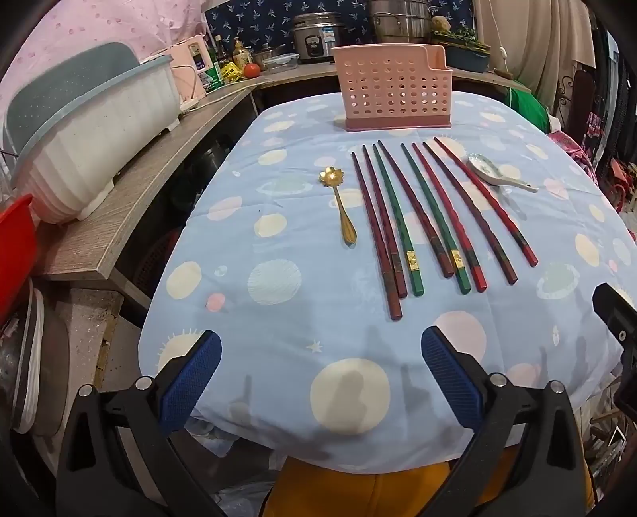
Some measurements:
Which has the larger distance to the camera, the white ceramic spoon at pixel (494,175) or the point at (213,133)?
1: the point at (213,133) 2: the white ceramic spoon at pixel (494,175)
1
Which has the larger distance to the camera, the gold flower-shaped spoon at pixel (339,203) or the point at (356,415)?
1: the gold flower-shaped spoon at pixel (339,203) 2: the point at (356,415)
1
Which has the larger distance to the camera, the pink perforated utensil holder at pixel (392,85) or the light blue patterned cloth at pixel (302,254)?
1: the light blue patterned cloth 2: the pink perforated utensil holder
2
Which has the larger distance to the camera, the point at (380,233) or the point at (151,120)?
1: the point at (151,120) 2: the point at (380,233)
1
Which has the larger distance to the camera, the wooden counter at pixel (131,207) or the point at (369,434)?
1: the point at (369,434) 2: the wooden counter at pixel (131,207)
2
Which has the larger distance to the camera, the point at (297,140) or the point at (340,245)?
1: the point at (340,245) 2: the point at (297,140)
2
Find the real distance, not the image one, between the white ceramic spoon at pixel (494,175) and the wooden counter at pixel (131,207).
1: 692 mm 2: 187 mm 3: 448 mm 4: 290 mm
3
How much distance lies between the gold flower-shaped spoon at pixel (339,203) and the light blue patterned cloth at pixel (302,254), point to point?
1: 142 mm 2: 39 mm 3: 74 mm 4: 20 mm
3
